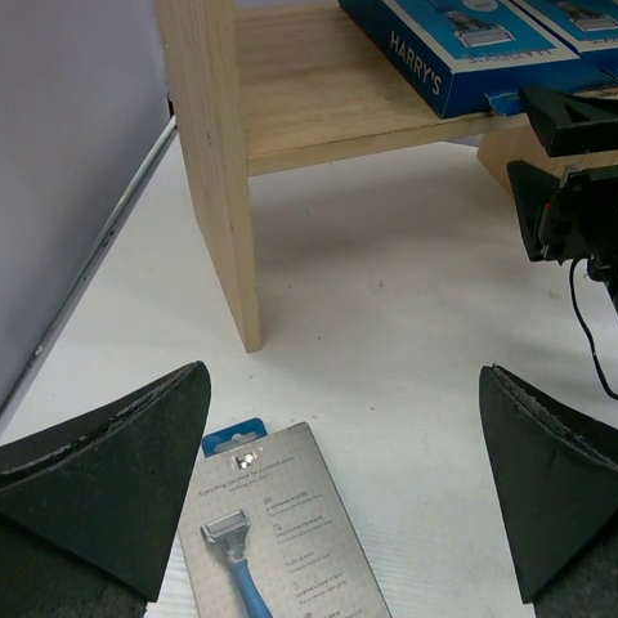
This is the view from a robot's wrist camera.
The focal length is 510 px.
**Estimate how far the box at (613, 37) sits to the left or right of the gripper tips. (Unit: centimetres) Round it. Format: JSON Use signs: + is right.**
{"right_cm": 20}

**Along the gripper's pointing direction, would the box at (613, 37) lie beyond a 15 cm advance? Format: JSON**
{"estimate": true}

